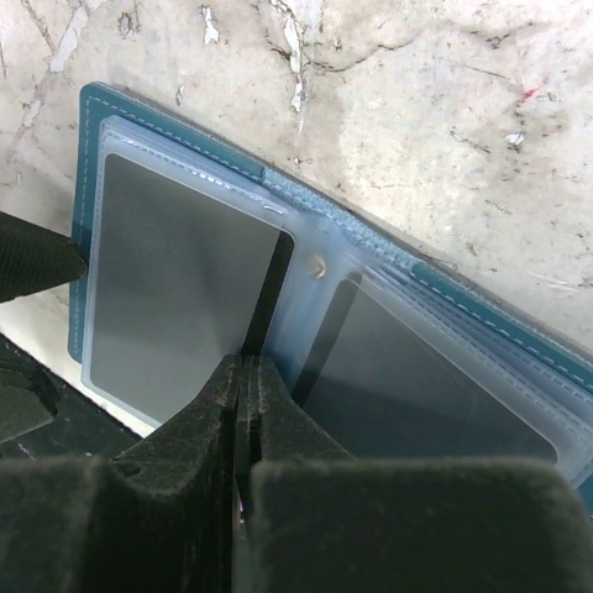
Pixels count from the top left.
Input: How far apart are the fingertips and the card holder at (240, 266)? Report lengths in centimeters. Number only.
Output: 3
